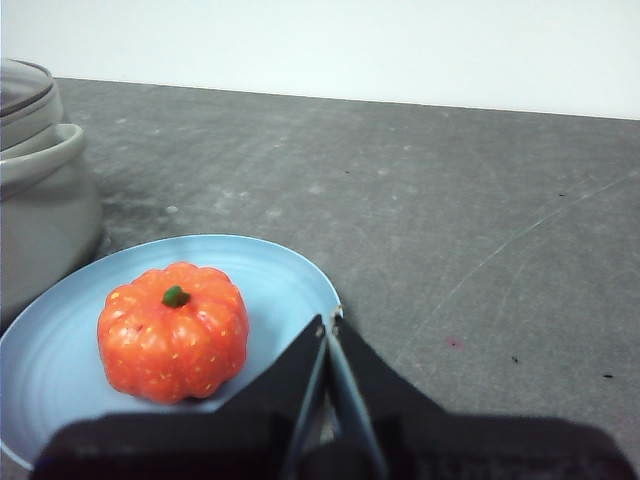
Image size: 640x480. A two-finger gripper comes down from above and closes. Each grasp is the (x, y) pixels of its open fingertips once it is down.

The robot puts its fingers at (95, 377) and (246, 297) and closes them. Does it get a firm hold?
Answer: Yes

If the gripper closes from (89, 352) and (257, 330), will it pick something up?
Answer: Yes

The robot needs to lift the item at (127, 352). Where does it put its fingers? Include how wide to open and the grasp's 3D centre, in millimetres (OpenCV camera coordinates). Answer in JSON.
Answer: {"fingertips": [[89, 358], [254, 308]], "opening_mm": 90, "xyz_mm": [-85, 53, 255]}

